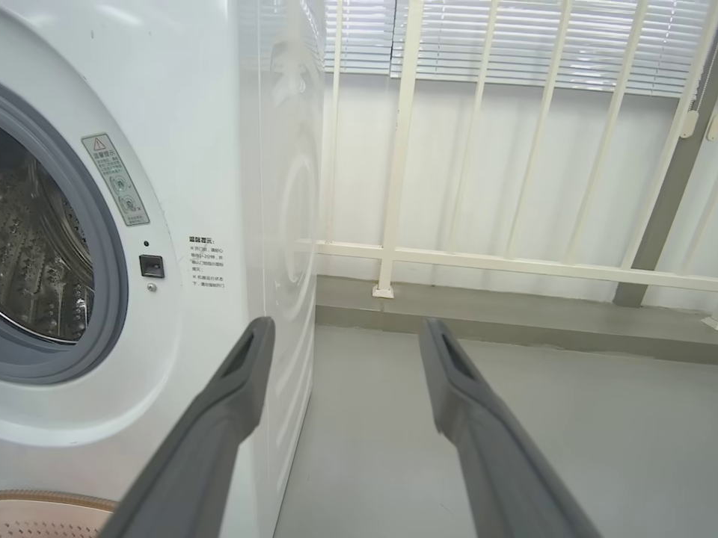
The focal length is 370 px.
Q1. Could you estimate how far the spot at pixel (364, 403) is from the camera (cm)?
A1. 86.2

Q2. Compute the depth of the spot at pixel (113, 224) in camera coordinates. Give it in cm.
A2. 32.0

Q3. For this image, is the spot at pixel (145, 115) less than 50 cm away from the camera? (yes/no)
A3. Yes.

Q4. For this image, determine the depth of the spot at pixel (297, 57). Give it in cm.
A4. 39.5

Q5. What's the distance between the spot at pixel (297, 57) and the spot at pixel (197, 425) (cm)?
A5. 42.4

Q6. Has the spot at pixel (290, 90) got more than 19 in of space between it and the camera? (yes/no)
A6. No.

